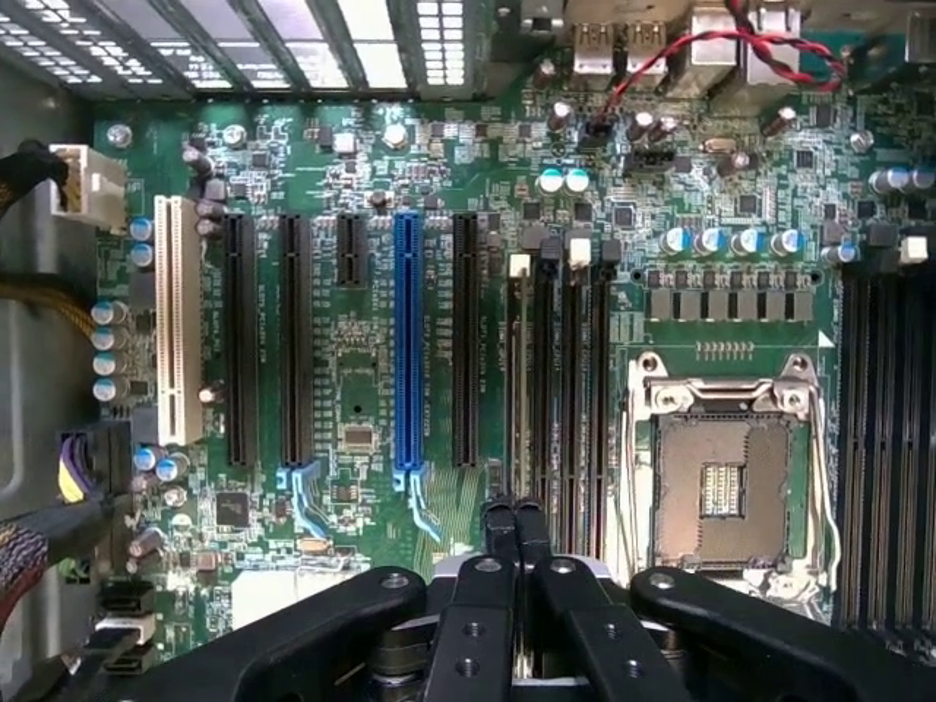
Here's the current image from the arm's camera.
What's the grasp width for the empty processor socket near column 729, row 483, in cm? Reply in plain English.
Close to 4.6cm.
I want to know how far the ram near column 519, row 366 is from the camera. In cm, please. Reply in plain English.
20.9cm.
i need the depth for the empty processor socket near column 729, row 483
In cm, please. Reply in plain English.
Roughly 21.3cm.
